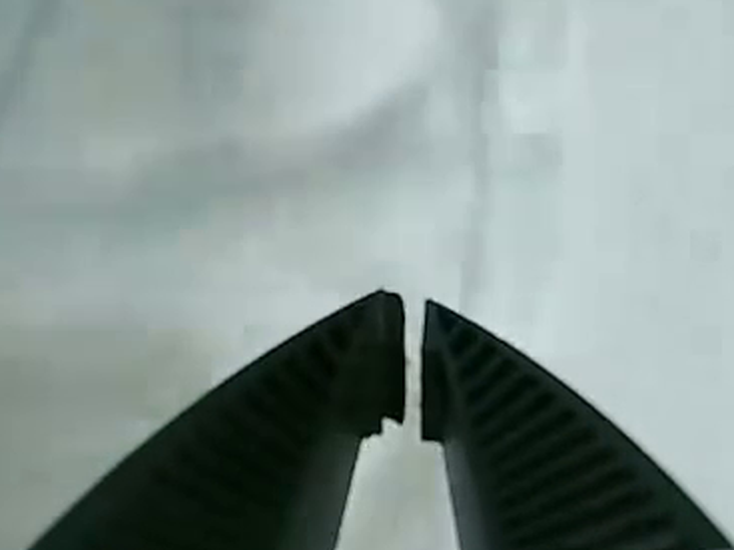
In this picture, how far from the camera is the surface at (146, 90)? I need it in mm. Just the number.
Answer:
193
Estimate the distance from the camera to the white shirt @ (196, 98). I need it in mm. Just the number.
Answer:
194
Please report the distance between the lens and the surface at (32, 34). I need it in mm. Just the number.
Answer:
190
